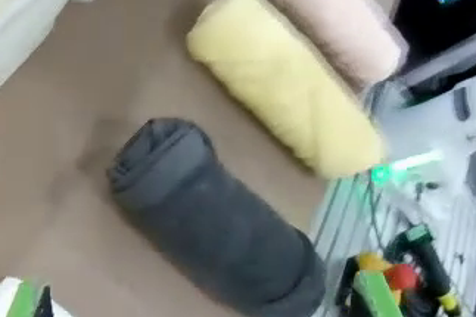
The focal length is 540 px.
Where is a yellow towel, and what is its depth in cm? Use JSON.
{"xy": [271, 68], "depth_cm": 48.9}
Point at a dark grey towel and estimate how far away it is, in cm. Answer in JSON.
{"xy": [229, 241], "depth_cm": 39.2}
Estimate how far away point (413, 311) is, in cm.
78.1
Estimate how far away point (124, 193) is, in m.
0.388
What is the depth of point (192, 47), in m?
0.501
